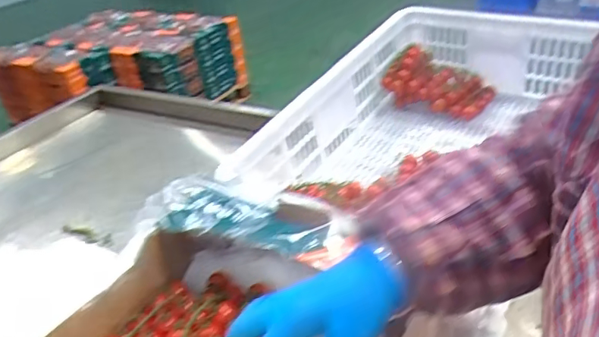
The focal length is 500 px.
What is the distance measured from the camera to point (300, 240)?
0.474m

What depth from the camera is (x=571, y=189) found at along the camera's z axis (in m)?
0.299

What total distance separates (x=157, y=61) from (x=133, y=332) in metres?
2.275

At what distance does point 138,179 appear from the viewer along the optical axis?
3.418 ft

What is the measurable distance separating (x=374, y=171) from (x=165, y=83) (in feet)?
6.235

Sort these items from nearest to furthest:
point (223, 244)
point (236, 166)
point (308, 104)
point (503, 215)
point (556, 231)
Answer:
1. point (556, 231)
2. point (503, 215)
3. point (223, 244)
4. point (236, 166)
5. point (308, 104)

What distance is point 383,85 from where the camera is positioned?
1009 millimetres

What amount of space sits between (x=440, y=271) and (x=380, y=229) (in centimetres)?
5.0

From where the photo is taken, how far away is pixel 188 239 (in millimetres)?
537

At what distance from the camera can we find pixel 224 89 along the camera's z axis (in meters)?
2.908

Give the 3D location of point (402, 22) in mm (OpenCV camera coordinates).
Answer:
(202, -285, 985)

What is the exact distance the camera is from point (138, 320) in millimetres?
523

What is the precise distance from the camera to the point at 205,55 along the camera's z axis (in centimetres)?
279.4

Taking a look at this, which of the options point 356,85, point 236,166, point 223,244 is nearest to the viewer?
point 223,244

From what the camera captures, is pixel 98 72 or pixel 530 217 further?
pixel 98 72

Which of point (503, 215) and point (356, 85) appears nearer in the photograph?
point (503, 215)

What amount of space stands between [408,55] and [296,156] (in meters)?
0.316

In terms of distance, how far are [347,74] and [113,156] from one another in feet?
1.742

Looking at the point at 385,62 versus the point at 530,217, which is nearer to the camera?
the point at 530,217

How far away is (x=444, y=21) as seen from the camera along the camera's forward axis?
38.42 inches

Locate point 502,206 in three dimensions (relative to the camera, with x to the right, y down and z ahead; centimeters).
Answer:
(14.9, 2.8, 37.1)

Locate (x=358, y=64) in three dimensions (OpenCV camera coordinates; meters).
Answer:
(0.108, -0.190, 0.926)

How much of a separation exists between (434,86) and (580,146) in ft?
2.368
